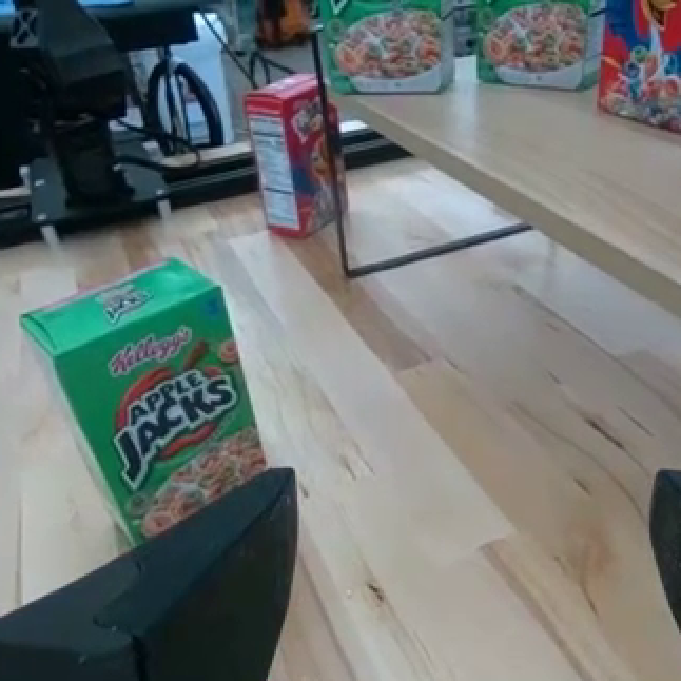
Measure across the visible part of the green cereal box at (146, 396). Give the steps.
Real size ≈ 7.3 cm
Opposite edges: (78, 430), (237, 352)
Size in pixels = sqrt((237 - 78)^2 + (430 - 352)^2) = 177 px
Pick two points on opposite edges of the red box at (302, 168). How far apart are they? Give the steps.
Real size ≈ 12.6 cm
Opposite edges: (284, 78), (314, 229)
Size in pixels = sqrt((314 - 284)^2 + (229 - 78)^2) = 154 px
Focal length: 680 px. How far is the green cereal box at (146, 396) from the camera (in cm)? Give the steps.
Depth = focal length * real size / size in pixels = 680 * 7.3 / 177 = 28.0 cm
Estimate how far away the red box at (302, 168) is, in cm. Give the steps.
Depth = focal length * real size / size in pixels = 680 * 12.6 / 154 = 55.6 cm
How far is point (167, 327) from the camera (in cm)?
27.7
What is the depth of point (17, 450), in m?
0.398
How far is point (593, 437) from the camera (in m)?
0.377
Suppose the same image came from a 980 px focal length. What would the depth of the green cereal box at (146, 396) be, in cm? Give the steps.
Depth = focal length * real size / size in pixels = 980 * 7.3 / 177 = 40.4 cm
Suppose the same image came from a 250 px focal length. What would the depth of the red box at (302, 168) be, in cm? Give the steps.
Depth = focal length * real size / size in pixels = 250 * 12.6 / 154 = 20.5 cm
